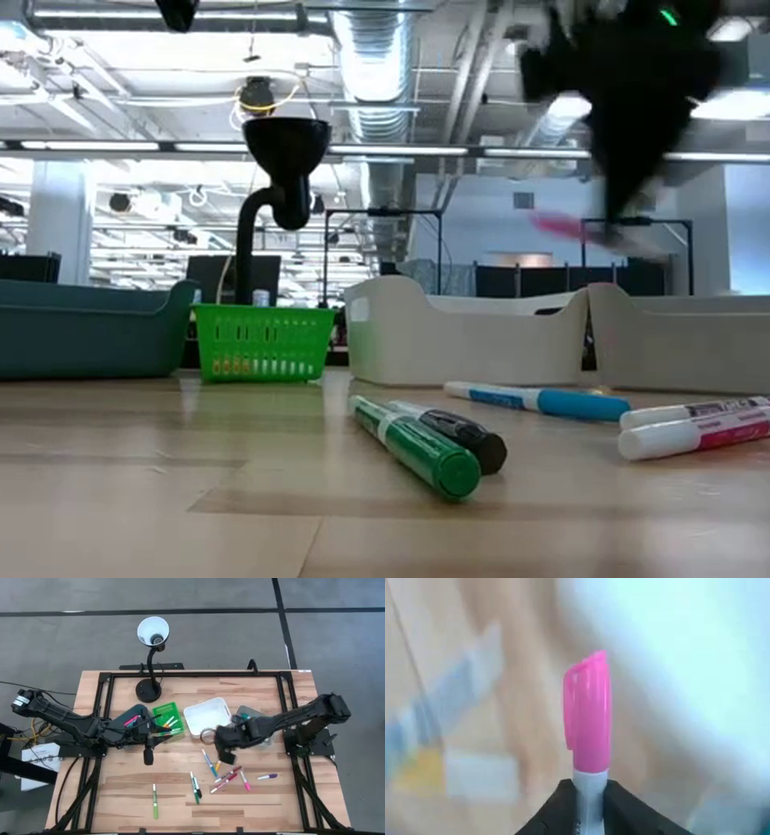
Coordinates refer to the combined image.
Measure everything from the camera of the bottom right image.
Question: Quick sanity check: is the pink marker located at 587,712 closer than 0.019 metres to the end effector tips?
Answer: No.

